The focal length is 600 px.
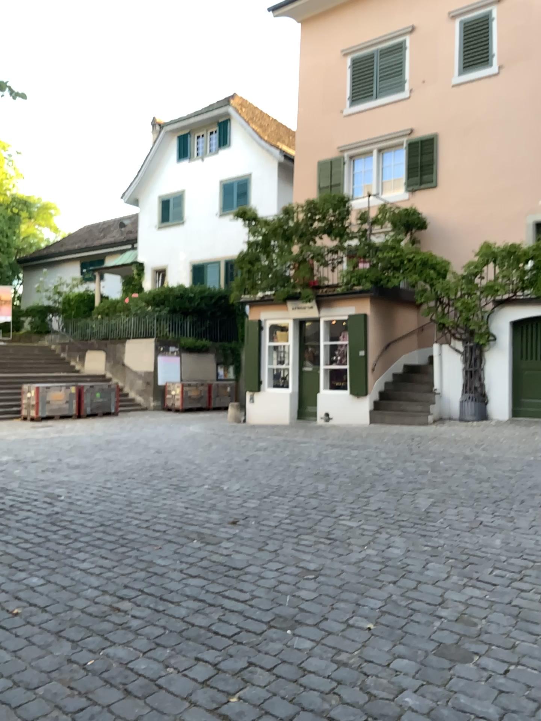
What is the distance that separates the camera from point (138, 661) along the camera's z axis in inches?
108

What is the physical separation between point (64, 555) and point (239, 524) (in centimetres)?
139

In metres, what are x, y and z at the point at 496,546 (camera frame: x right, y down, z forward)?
(1.61, 1.38, 4.29)

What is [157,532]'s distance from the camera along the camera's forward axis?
4.70 meters

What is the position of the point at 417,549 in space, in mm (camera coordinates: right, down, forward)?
(1045, 1391, 4266)

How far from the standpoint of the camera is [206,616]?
319cm

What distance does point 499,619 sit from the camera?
3156 millimetres

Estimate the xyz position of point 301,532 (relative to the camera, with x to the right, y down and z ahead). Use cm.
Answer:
(25, 140, 471)

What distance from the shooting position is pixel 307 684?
8.29 ft

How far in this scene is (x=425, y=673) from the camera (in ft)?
8.64

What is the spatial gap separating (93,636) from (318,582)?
1350 millimetres

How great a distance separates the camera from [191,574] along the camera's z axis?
12.5 ft

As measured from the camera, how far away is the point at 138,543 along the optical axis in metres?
4.43

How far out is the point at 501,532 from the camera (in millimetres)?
4617
